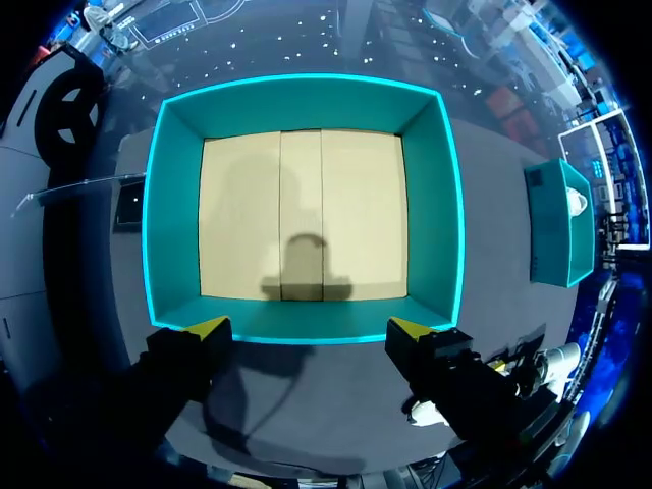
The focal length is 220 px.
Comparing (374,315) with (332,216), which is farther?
(332,216)

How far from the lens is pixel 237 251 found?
1.082 feet

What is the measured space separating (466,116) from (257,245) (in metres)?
0.523

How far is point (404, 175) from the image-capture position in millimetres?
337

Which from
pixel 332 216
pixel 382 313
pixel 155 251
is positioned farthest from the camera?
pixel 332 216

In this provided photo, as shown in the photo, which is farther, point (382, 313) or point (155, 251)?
point (382, 313)

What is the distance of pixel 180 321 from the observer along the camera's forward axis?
0.207 m

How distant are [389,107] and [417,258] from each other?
0.230m

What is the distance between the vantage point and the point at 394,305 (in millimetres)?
300

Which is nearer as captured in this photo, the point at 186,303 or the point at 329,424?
the point at 186,303

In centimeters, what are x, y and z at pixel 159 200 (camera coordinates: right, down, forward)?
(-20.4, -5.6, 21.7)

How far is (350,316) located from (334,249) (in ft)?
0.369

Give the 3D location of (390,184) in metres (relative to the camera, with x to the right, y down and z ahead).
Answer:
(0.119, -0.098, 0.336)

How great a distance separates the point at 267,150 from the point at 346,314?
28.0cm

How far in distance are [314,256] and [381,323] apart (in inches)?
5.86

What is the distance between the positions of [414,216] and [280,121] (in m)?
0.258

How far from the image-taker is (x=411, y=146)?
0.302m

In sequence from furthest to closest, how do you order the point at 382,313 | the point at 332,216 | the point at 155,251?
1. the point at 332,216
2. the point at 382,313
3. the point at 155,251

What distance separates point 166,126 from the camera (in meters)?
0.203

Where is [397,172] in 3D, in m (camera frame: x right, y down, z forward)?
(0.134, -0.121, 0.336)

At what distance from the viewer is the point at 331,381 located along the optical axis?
0.343 meters

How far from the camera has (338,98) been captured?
9.33 inches

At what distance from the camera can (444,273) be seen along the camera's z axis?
23.3 cm
